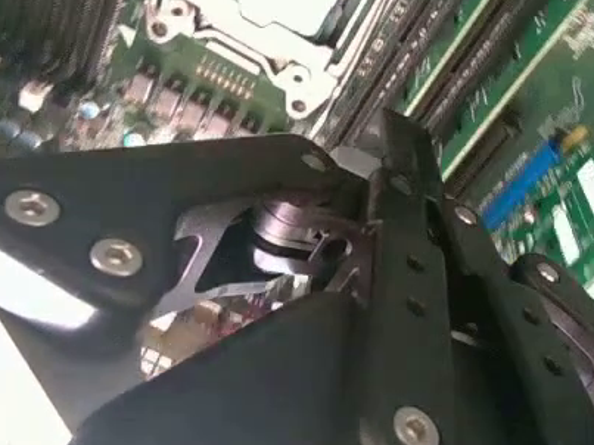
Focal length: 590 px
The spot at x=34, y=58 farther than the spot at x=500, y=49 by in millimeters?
37 millimetres
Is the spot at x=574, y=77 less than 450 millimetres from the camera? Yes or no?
yes
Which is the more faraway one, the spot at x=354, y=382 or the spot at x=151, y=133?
the spot at x=151, y=133
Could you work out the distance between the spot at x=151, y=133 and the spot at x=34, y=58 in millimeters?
49 millimetres
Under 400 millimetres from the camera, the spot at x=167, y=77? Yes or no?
yes
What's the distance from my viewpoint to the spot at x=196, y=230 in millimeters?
99 millimetres
